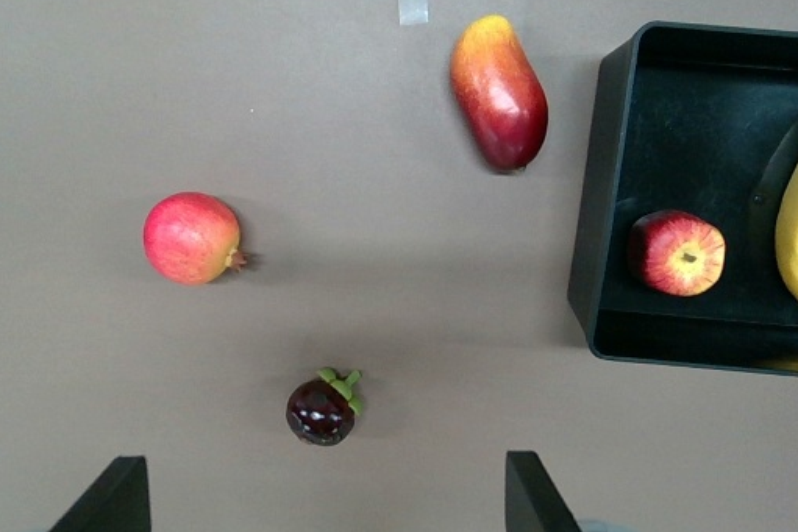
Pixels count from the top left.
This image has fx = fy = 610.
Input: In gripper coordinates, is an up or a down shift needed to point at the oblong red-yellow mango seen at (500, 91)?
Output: up
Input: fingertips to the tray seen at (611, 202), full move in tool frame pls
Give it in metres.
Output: 0.181 right, 0.065 up and 0.268 forward
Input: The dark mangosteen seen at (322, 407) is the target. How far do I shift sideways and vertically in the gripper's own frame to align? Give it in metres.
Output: 0.030 left and 0.114 down
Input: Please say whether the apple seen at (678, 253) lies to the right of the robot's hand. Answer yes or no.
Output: yes
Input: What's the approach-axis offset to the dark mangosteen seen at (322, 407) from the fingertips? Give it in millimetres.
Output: 346
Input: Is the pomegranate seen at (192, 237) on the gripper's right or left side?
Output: left
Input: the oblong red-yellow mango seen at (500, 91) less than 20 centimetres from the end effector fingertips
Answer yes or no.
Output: no
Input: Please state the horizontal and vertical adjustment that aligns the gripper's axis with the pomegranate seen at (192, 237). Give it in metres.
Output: 0.129 left and 0.036 up
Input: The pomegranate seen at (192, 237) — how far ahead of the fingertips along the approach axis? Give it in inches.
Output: 12.5
